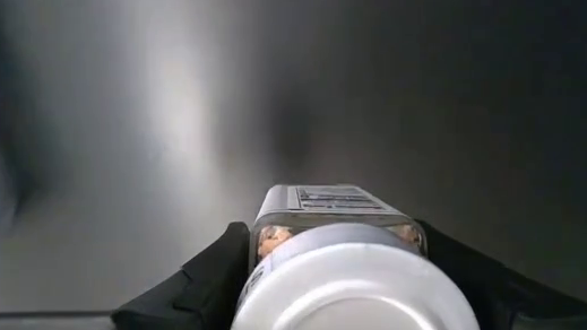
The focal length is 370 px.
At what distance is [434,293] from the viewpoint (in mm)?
62

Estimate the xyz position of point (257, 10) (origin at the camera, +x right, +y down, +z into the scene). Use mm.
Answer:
(-22, -94, 226)

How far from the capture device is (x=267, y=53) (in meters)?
0.231

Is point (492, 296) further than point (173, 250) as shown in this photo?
No

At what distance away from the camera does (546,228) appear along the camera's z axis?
0.275 meters

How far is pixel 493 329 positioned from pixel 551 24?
0.837 ft

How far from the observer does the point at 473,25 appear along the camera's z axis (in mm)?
239

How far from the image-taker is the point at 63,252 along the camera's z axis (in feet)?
0.806

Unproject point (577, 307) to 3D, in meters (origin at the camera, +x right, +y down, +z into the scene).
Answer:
(0.047, 0.024, 0.059)

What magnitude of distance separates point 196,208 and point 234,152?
4.7 centimetres

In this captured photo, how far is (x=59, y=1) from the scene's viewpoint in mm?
215

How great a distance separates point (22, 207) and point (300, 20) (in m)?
0.216

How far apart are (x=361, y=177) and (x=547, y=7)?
6.49 inches

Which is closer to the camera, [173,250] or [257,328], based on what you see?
[257,328]

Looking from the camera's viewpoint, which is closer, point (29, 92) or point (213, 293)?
point (213, 293)

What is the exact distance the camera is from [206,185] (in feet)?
0.804

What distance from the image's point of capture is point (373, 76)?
0.240 m
